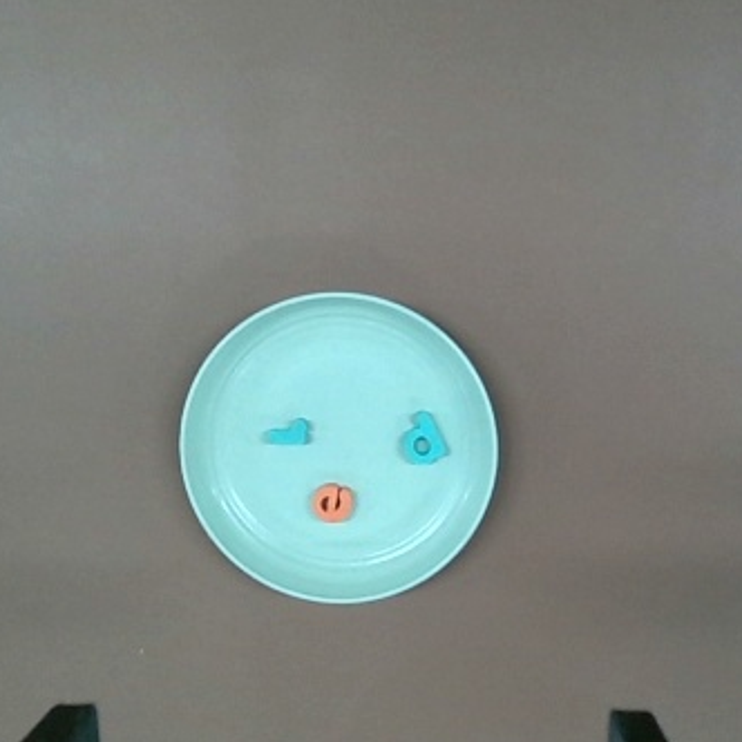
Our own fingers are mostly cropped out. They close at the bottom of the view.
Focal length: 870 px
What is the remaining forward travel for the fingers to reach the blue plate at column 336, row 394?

396 mm.

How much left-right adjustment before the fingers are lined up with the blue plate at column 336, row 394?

Left: 38 mm.

